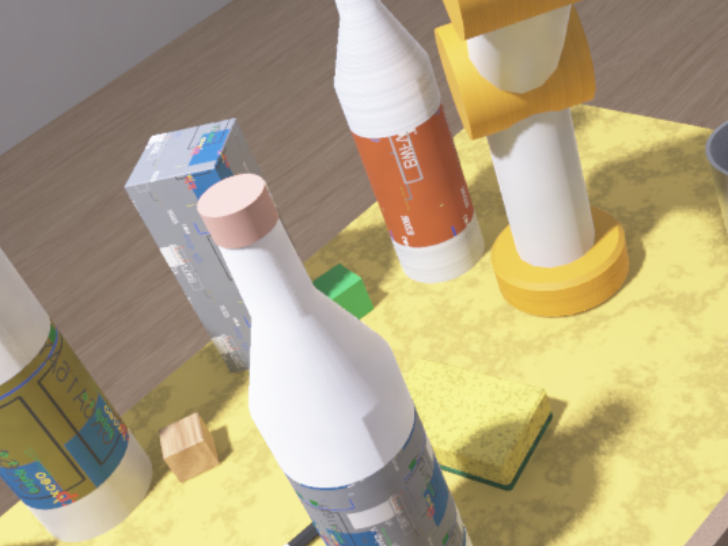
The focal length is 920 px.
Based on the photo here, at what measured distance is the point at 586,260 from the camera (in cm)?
69.5

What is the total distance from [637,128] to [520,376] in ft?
1.07

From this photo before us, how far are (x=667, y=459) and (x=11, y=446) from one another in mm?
428

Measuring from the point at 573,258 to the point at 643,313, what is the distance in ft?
0.22

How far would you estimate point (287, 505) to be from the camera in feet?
2.14

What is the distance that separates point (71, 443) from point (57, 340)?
2.83 inches

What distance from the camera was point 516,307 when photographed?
0.72m

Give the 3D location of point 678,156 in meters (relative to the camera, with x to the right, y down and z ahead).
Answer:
(0.284, -0.105, 0.815)

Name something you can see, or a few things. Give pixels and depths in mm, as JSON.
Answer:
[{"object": "block", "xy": [188, 447], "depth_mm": 683}]

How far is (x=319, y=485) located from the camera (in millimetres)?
453

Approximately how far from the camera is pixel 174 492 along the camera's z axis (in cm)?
69.6

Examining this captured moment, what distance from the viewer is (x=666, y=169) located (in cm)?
80.7

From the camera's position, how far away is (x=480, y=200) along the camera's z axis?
2.817 feet

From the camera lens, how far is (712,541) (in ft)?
1.47

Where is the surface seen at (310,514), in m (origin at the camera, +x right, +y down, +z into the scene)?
(-0.028, 0.126, 0.486)
